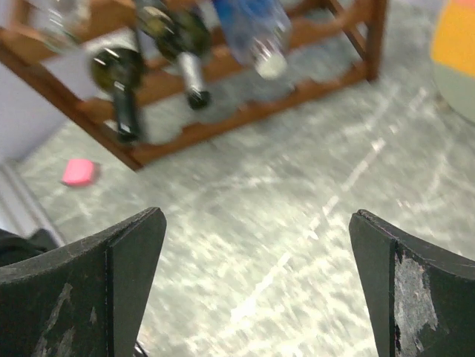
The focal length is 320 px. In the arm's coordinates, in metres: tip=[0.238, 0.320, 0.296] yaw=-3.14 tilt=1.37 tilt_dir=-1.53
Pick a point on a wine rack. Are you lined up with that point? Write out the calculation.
Wine rack: at (10, 42)
Going straight down, the gripper lands at: (310, 301)
Gap right in the image ≈ -0.261 m
Gap up in the image ≈ 0.212 m
Image right, in the arm's axes = (cos(yaw), sin(yaw)) = (cos(-3.14), sin(-3.14)) = (-1.000, -0.002)
Image up, in the arm's axes = (-sin(yaw), cos(yaw)) = (0.002, -1.000)
Move = gap right * image right + gap up * image up = -0.261 * (-1.000, -0.002) + 0.212 * (0.002, -1.000) = (0.261, -0.211) m
Goal = tip + move = (0.238, 0.320) + (0.261, -0.211) = (0.499, 0.109) m
Length of the move = sqrt(0.261^2 + (-0.211)^2) = 0.336 m
Lined up (within 0.02 m)? 0.336 >= 0.02, so no
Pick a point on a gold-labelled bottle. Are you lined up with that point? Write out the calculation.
Gold-labelled bottle: at (118, 61)
Going straight down, the gripper lands at: (310, 301)
Gap right in the image ≈ -0.216 m
Gap up in the image ≈ 0.272 m
Image right, in the arm's axes = (cos(yaw), sin(yaw)) = (cos(-3.14), sin(-3.14)) = (-1.000, -0.002)
Image up, in the arm's axes = (-sin(yaw), cos(yaw)) = (0.002, -1.000)
Move = gap right * image right + gap up * image up = -0.216 * (-1.000, -0.002) + 0.272 * (0.002, -1.000) = (0.217, -0.272) m
Goal = tip + move = (0.238, 0.320) + (0.217, -0.272) = (0.455, 0.048) m
Length of the move = sqrt(0.217^2 + (-0.272)^2) = 0.348 m
Lined up (within 0.02 m)? 0.348 >= 0.02, so no
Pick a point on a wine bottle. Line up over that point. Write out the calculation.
Wine bottle: at (159, 21)
Going straight down, the gripper lands at: (310, 301)
Gap right in the image ≈ -0.104 m
Gap up in the image ≈ 0.211 m
Image right, in the arm's axes = (cos(yaw), sin(yaw)) = (cos(-3.14), sin(-3.14)) = (-1.000, -0.002)
Image up, in the arm's axes = (-sin(yaw), cos(yaw)) = (0.002, -1.000)
Move = gap right * image right + gap up * image up = -0.104 * (-1.000, -0.002) + 0.211 * (0.002, -1.000) = (0.104, -0.211) m
Goal = tip + move = (0.238, 0.320) + (0.104, -0.211) = (0.342, 0.109) m
Length of the move = sqrt(0.104^2 + (-0.211)^2) = 0.235 m
Lined up to begin with (within 0.02 m)? 0.235 >= 0.02, so no
